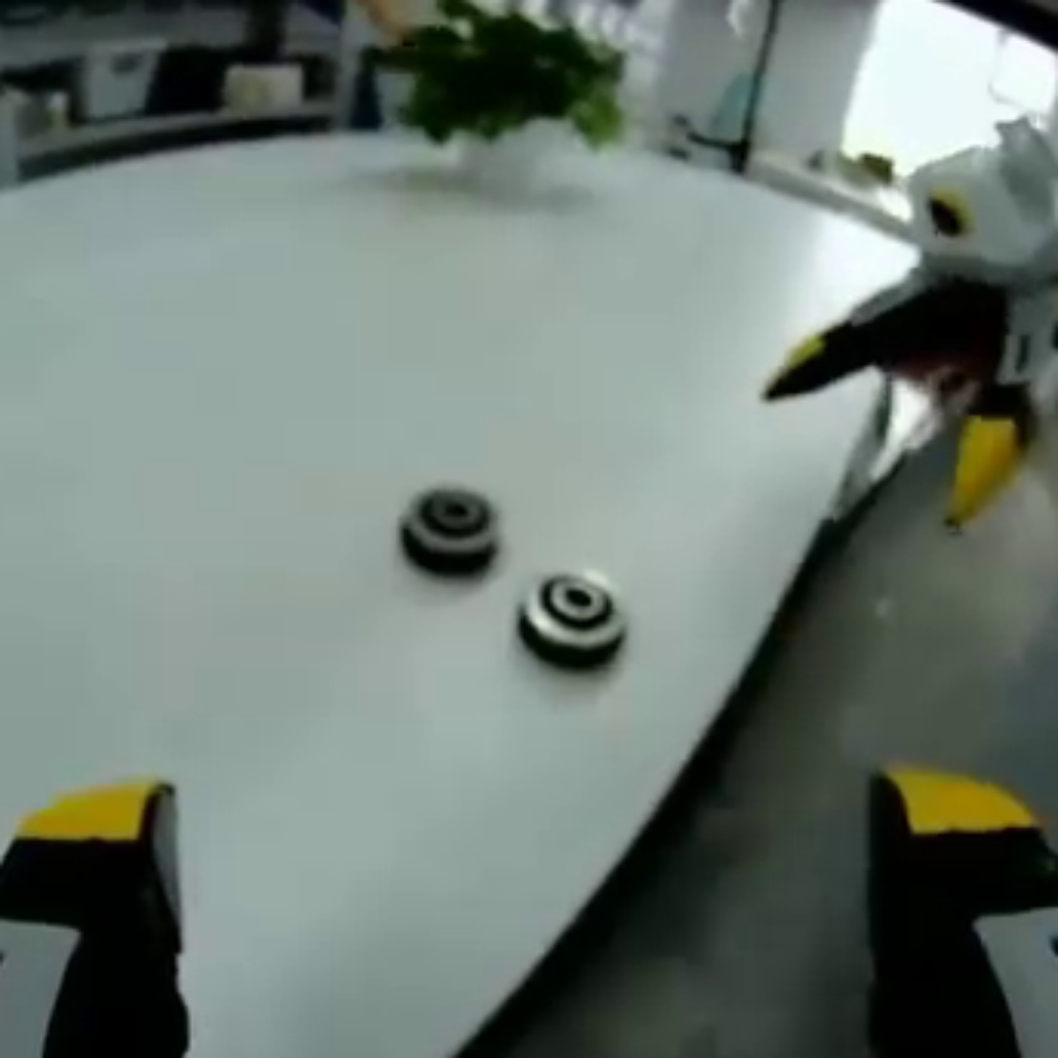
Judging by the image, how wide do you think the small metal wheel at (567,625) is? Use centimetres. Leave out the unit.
4.2

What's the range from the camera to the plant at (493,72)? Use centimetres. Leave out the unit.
75.4

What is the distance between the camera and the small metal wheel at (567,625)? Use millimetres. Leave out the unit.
247

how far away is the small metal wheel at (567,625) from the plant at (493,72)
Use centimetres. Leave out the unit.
78.9

